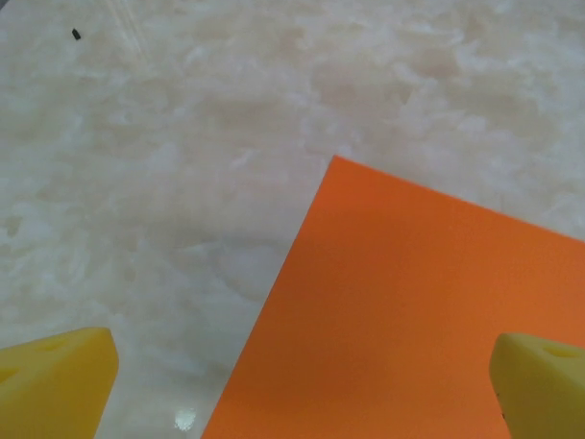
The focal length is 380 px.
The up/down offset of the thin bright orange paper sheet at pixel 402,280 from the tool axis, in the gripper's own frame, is 0.05 m down.
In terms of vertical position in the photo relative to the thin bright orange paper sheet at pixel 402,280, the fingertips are further down.
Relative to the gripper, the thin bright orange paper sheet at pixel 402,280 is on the right.
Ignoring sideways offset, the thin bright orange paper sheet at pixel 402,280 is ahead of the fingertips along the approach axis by 0.10 m.
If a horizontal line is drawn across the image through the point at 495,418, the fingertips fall above it.
